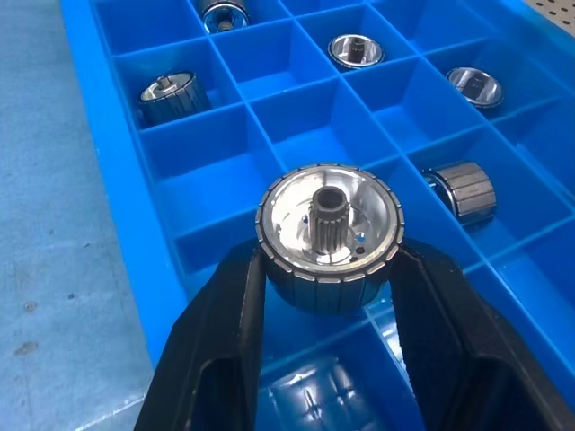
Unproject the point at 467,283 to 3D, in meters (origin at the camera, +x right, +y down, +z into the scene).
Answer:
(0.038, 0.014, 0.073)

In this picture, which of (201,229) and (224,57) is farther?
(224,57)

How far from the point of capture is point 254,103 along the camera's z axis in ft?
0.56

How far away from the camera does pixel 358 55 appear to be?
0.21 meters

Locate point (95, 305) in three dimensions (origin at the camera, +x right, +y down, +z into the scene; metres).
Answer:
(-0.084, 0.038, 0.152)

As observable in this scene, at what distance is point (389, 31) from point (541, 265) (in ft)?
0.50

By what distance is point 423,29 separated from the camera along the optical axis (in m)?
0.24

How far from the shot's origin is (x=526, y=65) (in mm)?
189

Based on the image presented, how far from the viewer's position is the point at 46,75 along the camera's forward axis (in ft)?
0.76

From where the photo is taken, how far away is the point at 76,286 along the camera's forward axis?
15.6cm

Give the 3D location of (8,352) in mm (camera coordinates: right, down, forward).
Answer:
(-114, 55, 141)

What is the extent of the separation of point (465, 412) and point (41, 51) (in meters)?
0.31

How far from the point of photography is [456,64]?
208mm

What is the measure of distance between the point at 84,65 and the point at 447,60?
193 millimetres

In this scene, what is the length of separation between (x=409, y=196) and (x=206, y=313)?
117mm

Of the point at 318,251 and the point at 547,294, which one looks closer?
the point at 318,251

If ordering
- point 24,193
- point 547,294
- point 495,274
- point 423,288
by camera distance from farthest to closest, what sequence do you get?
1. point 24,193
2. point 547,294
3. point 495,274
4. point 423,288

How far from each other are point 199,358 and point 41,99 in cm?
23.5

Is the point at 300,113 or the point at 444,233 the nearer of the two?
the point at 444,233

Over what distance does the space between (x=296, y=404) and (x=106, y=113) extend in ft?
0.44

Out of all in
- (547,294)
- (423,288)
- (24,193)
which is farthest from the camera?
(24,193)

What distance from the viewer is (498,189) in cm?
17.2

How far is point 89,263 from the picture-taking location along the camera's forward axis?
162 mm
